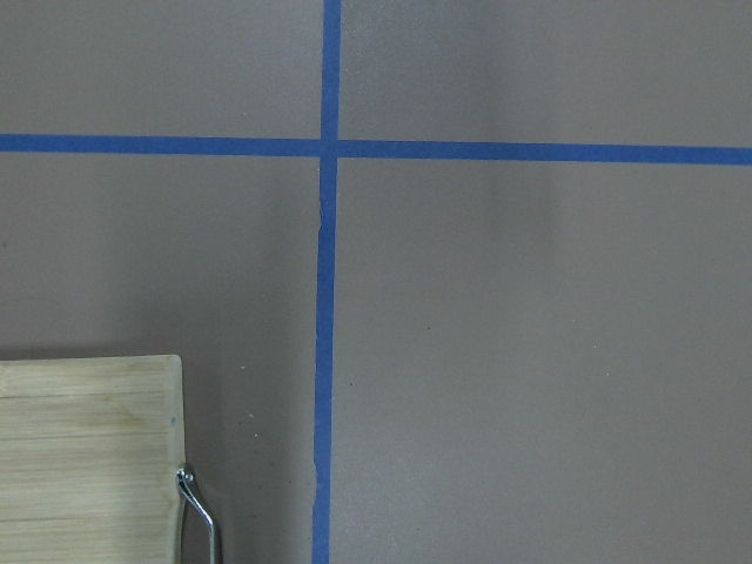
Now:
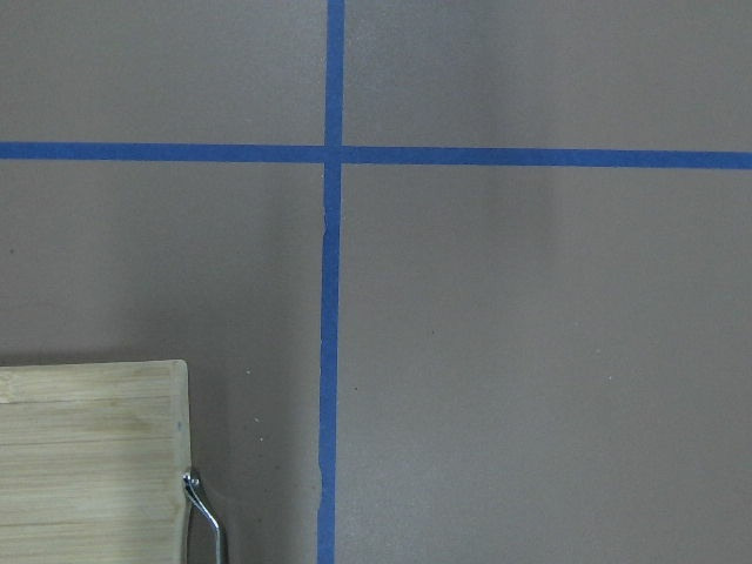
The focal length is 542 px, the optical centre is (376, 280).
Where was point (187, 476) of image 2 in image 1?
[181, 472]
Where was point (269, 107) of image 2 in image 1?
[265, 100]
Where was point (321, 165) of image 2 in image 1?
[317, 158]
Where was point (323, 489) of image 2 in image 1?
[318, 485]
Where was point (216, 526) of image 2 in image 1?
[210, 523]
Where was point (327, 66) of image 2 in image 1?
[323, 58]
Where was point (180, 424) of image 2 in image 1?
[174, 420]
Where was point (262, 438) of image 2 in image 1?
[257, 434]
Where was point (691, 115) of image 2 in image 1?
[691, 110]
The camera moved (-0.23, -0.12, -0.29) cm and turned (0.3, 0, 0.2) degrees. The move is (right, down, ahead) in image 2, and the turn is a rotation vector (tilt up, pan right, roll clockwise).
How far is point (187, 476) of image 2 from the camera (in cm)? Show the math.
Match in image 1: (181, 472)
Lens distortion: small
Without the rotation = (181, 472) rotated by (-0.3, 0, -0.2) degrees = (181, 476)
Parallax in x = 181 - 187 = -6 px, too small to triangulate
Estimated depth ≈ 30.2 cm
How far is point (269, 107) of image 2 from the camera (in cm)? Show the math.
Match in image 1: (265, 100)
Lens distortion: small
Without the rotation = (265, 100) rotated by (-0.3, 0, -0.2) degrees = (265, 104)
Parallax in x = 265 - 269 = -4 px, too small to triangulate
Estimated depth ≈ 32.0 cm
